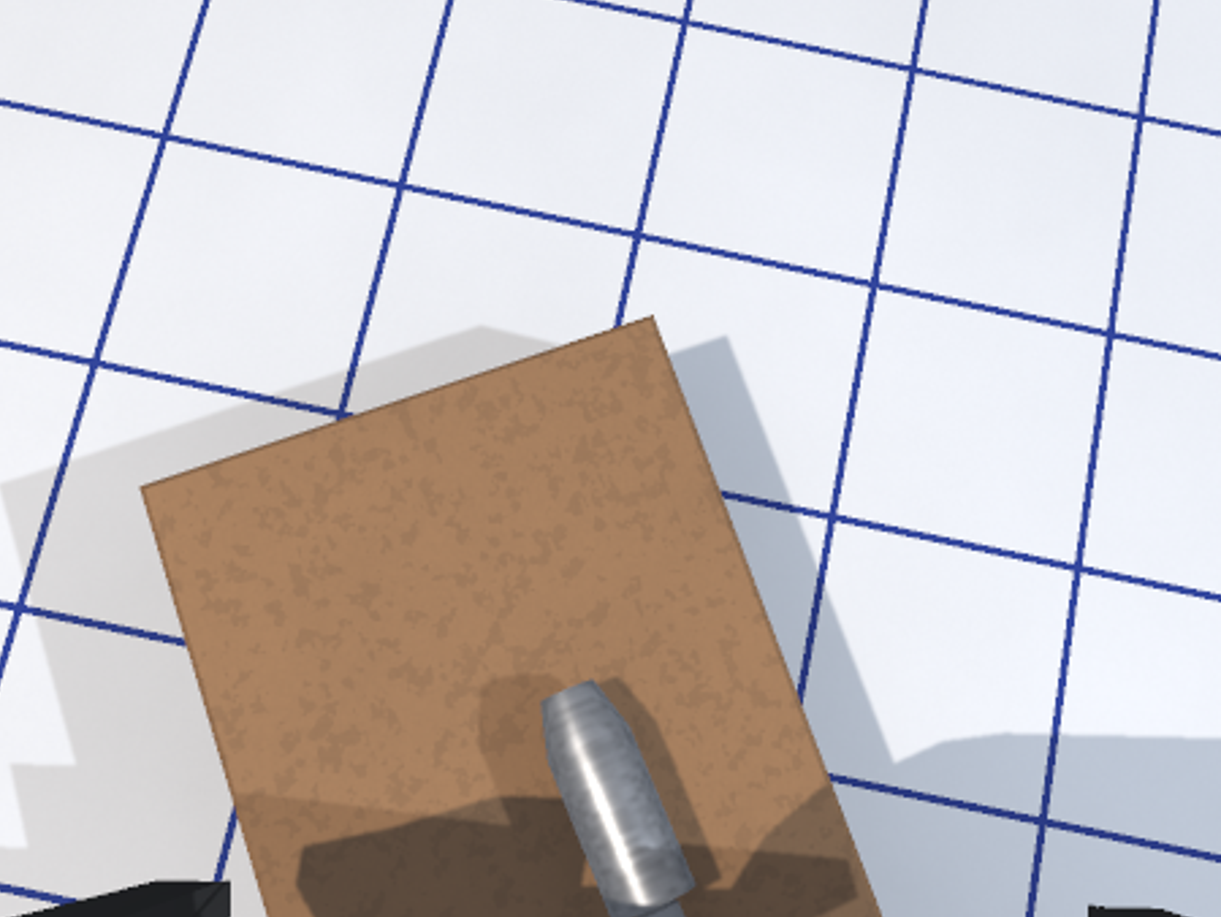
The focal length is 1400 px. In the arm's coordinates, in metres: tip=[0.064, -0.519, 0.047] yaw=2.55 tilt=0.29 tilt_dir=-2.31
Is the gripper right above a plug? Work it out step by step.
Plug: pixel (617, 812)
Going straight down, the gripper lands at: (653, 901)
Gap right in the picture ≈ -0.005 m
Gap up in the picture ≈ 0.010 m
Picture right, in the arm's axes = (cos(yaw), sin(yaw)) = (cos(2.55), sin(2.55)) = (-0.830, 0.558)
Picture up, in the arm's axes = (-sin(yaw), cos(yaw)) = (-0.558, -0.830)
Move = gap right × picture right + gap up × picture up = -0.005 × (-0.830, 0.558) + 0.010 × (-0.558, -0.830) = (-0.001, -0.011) m
Goal = tip + move = (0.064, -0.519) + (-0.001, -0.011) = (0.063, -0.530) m
Distance to move = √((-0.001)² + (-0.011)²) = 0.011 m
Lined up (within 0.02 m)? 0.011 < 0.02, so yes
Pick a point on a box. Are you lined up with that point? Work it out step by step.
Box: pixel (449, 636)
Going straight down, the gripper lands at: (653, 901)
Gap right in the picture ≈ -0.028 m
Gap up in the picture ≈ 0.031 m
Picture right, in the arm's axes = (cos(yaw), sin(yaw)) = (cos(2.55), sin(2.55)) = (-0.830, 0.558)
Picture up, in the arm's axes = (-sin(yaw), cos(yaw)) = (-0.558, -0.830)
Move = gap right × picture right + gap up × picture up = -0.028 × (-0.830, 0.558) + 0.031 × (-0.558, -0.830) = (0.006, -0.041) m
Goal = tip + move = (0.064, -0.519) + (0.006, -0.041) = (0.070, -0.560) m
Distance to move = √(0.006² + (-0.041)²) = 0.041 m
Lined up (within 0.02 m)? 0.041 ≥ 0.02, so no
